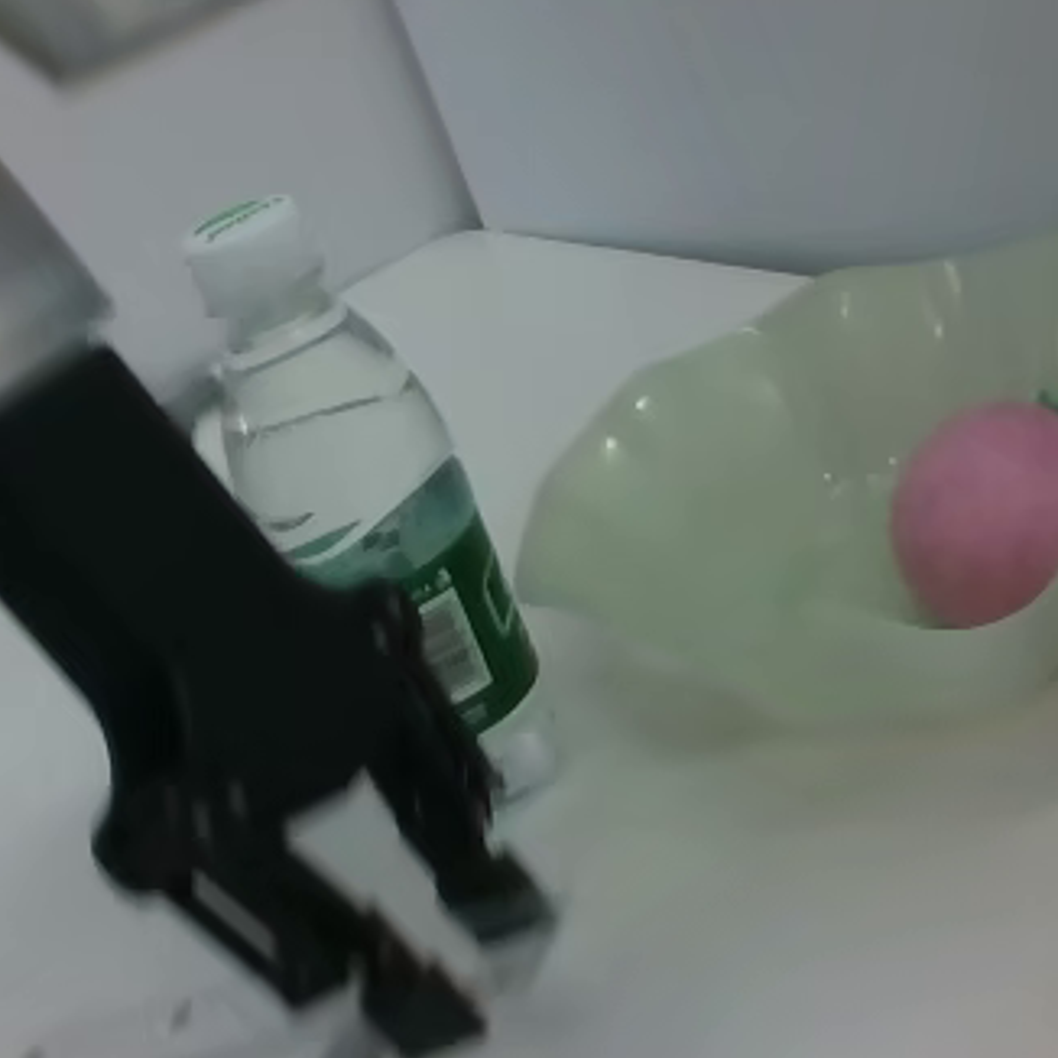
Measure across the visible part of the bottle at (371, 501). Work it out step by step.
True size ≈ 18.0 cm
Endpoints: (189, 241), (557, 768)
Apparent size = √((557 − 189)² + (768 − 241)²) = 643 px
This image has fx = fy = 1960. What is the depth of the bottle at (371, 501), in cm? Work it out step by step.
Depth = focal length × true size / apparent size = 1960 × 18.0 / 643 = 54.9 cm
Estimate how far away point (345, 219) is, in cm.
98.3
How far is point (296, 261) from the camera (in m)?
0.488
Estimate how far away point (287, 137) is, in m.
0.956
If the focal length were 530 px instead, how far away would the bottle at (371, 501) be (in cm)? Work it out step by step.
Depth = focal length × true size / apparent size = 530 × 18.0 / 643 = 14.8 cm
